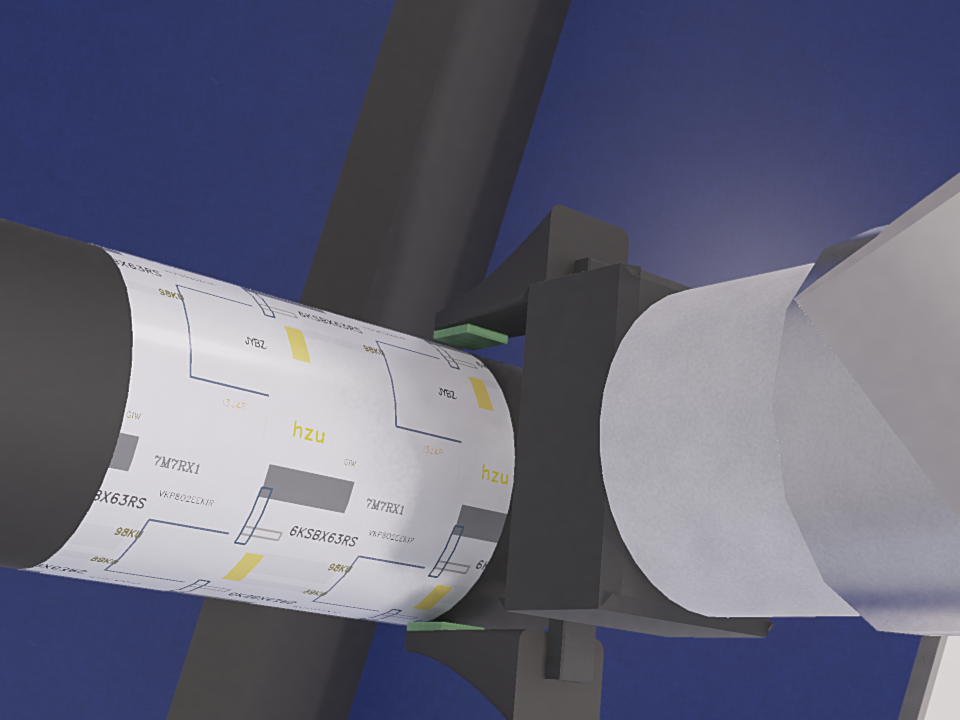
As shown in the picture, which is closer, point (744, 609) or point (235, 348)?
point (744, 609)

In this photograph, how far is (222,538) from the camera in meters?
0.366

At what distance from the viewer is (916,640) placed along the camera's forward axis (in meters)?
1.540

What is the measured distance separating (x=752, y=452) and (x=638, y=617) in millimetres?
61

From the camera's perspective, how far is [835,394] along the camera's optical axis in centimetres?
28.8

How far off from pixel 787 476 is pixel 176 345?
0.137m

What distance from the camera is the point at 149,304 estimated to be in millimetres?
355

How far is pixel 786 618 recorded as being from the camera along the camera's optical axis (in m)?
1.541

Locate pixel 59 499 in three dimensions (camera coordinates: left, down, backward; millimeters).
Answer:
(88, 29, -340)

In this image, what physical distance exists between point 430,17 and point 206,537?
0.215m

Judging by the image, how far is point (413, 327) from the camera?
0.760m

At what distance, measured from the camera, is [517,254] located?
0.410m

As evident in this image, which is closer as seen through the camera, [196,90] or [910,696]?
[910,696]

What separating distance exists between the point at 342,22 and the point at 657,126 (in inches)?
12.75

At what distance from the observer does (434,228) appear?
2.294 ft

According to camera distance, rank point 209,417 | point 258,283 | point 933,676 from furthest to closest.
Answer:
point 258,283 → point 933,676 → point 209,417

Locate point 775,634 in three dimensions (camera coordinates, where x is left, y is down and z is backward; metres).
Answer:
(-0.281, 0.261, -1.540)
